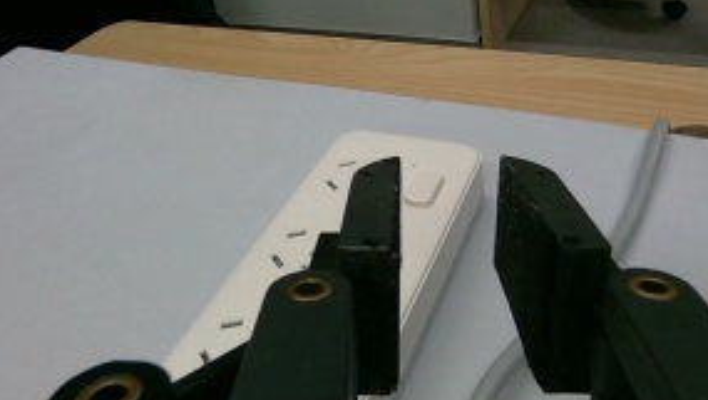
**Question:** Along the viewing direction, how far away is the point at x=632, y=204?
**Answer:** 21.4 centimeters.

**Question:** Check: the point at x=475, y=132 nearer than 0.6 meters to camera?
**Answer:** Yes.

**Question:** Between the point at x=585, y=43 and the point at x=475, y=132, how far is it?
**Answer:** 132.2 centimeters.

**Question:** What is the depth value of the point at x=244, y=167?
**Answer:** 30.1 centimeters.

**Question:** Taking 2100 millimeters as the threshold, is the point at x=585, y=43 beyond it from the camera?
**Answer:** No.

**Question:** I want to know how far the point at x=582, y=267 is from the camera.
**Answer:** 7.1 centimeters.

